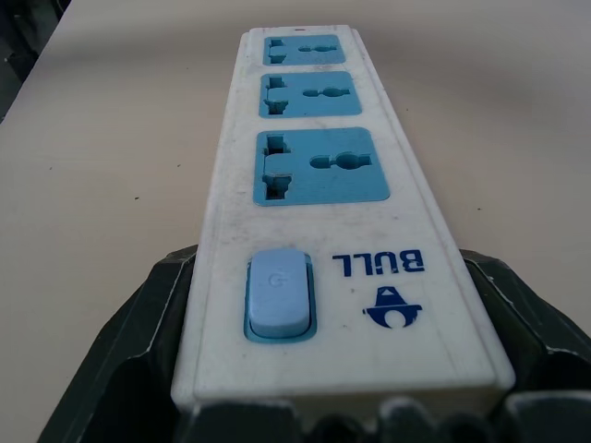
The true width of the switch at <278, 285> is 1.1 cm.
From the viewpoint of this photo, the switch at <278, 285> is 6.6 cm away.
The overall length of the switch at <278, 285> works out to 1.7 cm.
